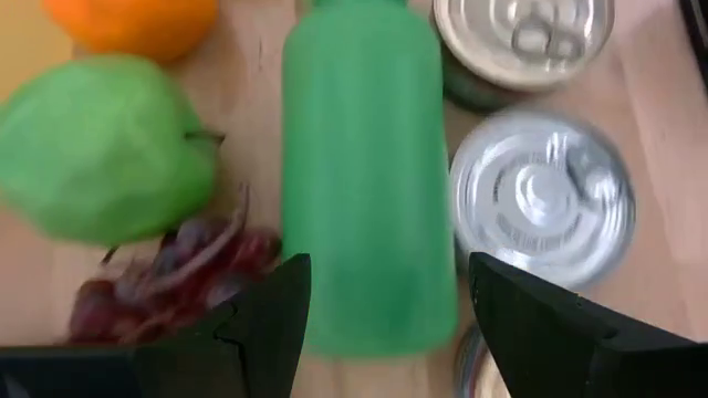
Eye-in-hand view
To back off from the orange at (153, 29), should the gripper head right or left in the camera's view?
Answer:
right
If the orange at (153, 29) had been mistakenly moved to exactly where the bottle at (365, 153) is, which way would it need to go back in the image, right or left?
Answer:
left
